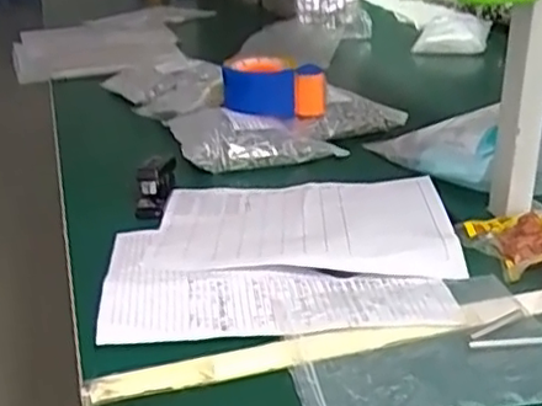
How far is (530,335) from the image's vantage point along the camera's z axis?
58.4 centimetres

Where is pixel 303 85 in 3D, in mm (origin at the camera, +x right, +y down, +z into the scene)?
(43, -154, 941)

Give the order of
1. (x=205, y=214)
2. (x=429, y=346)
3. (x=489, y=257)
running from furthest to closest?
(x=205, y=214) > (x=489, y=257) > (x=429, y=346)

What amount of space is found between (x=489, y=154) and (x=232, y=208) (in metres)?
0.283

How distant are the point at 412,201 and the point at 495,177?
0.090 m

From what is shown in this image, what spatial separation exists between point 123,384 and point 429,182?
17.48 inches

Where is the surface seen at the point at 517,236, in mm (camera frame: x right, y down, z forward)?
(231, 31, 692)

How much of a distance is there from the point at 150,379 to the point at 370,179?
43.2 centimetres

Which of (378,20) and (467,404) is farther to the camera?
(378,20)

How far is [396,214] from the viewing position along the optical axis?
76.3cm

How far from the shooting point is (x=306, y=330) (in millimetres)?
586

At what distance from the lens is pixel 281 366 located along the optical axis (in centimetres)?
55.9

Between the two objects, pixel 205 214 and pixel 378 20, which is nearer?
pixel 205 214

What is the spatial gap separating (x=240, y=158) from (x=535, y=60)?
14.42 inches

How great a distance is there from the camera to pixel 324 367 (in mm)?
555

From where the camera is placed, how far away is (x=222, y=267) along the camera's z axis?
2.174 feet

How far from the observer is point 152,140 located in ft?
3.546

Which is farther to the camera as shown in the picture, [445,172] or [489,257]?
[445,172]

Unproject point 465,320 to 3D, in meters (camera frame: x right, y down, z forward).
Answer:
(0.157, 0.095, 0.603)

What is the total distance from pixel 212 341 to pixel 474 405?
0.647ft

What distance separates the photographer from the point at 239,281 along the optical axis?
0.644 metres

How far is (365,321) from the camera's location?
598 mm

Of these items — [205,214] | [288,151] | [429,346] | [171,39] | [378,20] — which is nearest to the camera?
[429,346]
